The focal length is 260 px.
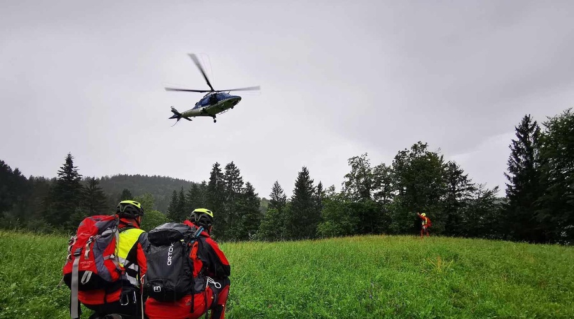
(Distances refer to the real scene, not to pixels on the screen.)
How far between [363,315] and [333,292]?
107 cm

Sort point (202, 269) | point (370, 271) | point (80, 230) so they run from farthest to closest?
point (370, 271)
point (202, 269)
point (80, 230)

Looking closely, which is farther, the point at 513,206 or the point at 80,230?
the point at 513,206

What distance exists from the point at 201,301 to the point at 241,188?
1843 inches

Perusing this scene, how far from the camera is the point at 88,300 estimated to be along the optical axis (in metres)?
2.99

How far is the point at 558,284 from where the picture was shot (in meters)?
7.12

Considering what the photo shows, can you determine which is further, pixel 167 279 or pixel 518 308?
pixel 518 308

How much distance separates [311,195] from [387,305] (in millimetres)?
49182

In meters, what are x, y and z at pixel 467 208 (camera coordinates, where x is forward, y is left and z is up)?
(36.53, -25.75, -7.06)

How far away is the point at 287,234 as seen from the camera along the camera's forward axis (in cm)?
4591

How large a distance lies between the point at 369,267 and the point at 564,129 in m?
27.6

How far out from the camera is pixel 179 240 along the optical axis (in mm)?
3455

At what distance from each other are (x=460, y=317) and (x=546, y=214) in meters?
27.0

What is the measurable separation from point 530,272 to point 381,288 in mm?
5497

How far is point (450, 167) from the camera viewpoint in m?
38.3

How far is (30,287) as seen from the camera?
5.75 m

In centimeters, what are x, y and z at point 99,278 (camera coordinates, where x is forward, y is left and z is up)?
(288, 212, -134)

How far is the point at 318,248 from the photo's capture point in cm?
1136

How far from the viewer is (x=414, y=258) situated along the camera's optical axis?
949 centimetres

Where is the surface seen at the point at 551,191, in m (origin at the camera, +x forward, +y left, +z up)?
(24.30, -25.13, -3.00)

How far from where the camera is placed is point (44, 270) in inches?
259

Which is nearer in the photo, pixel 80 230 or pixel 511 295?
pixel 80 230

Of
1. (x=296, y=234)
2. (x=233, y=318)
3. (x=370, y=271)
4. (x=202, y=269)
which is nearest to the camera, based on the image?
(x=202, y=269)
